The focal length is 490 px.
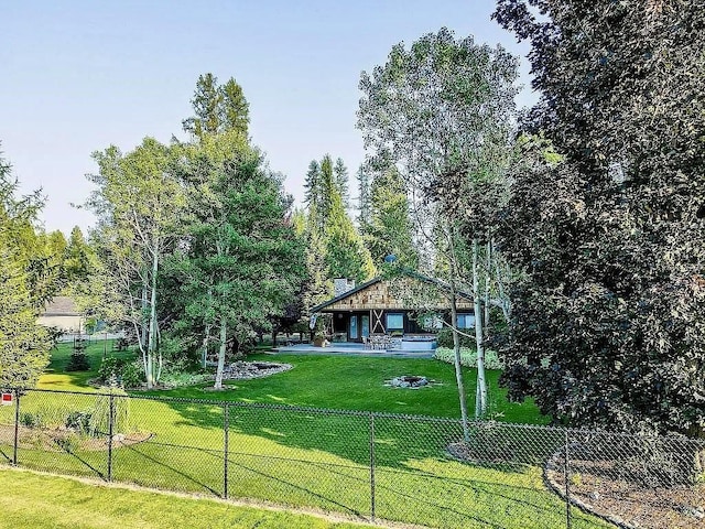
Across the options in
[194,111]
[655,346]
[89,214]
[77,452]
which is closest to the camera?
[655,346]

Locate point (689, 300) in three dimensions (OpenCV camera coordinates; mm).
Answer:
(4028, 429, 5832)

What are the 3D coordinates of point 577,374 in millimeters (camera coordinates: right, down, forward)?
(3323, 1617, 7188)

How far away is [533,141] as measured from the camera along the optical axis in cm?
865

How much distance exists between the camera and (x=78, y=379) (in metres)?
19.7

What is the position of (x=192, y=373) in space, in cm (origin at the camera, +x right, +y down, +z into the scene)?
(-684, 463, 2078)

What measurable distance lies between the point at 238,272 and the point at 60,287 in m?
7.45

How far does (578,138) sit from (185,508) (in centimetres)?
788

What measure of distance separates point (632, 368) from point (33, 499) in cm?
878

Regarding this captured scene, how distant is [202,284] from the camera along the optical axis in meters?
17.8

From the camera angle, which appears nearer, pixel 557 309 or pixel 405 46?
pixel 557 309

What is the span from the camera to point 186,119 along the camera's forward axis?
30.6 metres

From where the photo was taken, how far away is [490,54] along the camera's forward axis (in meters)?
10.2

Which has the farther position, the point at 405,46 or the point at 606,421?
the point at 405,46

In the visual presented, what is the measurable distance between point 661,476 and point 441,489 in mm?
3150

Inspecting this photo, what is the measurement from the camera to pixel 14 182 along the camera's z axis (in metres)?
16.9

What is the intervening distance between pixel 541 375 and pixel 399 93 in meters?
6.37

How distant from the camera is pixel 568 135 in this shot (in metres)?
7.50

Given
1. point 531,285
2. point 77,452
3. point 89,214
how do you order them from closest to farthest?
1. point 531,285
2. point 77,452
3. point 89,214

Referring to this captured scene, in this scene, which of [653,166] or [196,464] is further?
[196,464]

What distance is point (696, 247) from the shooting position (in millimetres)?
6312

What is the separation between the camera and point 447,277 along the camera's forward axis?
10500 mm

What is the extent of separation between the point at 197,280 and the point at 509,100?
40.4 feet
